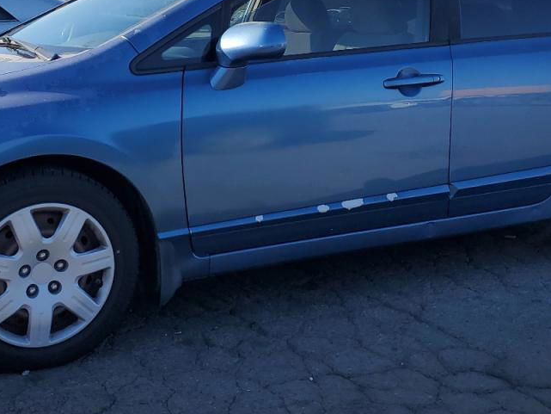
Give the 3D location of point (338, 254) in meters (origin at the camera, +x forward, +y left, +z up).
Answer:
(4.28, -0.29, -0.22)

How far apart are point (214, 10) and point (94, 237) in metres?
1.05

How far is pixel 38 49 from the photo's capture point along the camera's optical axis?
381 cm

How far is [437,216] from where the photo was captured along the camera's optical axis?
418 centimetres

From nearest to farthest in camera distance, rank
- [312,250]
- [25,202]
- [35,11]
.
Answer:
[25,202] → [312,250] → [35,11]

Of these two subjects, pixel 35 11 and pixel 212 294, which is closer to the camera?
pixel 212 294

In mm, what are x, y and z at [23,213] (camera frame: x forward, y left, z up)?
(3196, 896, -24)

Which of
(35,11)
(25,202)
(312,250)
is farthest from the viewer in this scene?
(35,11)

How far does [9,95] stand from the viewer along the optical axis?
129 inches

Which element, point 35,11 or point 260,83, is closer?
point 260,83

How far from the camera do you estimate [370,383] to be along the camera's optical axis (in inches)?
130

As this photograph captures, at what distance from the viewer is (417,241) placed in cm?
440

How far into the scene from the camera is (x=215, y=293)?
4160mm

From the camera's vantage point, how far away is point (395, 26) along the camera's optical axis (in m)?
4.10

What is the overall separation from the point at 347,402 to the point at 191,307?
1075 mm

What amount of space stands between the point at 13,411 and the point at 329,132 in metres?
1.66

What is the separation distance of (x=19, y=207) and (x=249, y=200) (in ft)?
3.06

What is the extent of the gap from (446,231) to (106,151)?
1.71m

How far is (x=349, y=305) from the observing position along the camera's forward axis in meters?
4.05

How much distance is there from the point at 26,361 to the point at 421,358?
148cm

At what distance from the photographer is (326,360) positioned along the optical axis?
11.4 ft

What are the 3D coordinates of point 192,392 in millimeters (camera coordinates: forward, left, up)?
(3194, 293, -647)

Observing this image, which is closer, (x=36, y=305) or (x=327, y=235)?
(x=36, y=305)
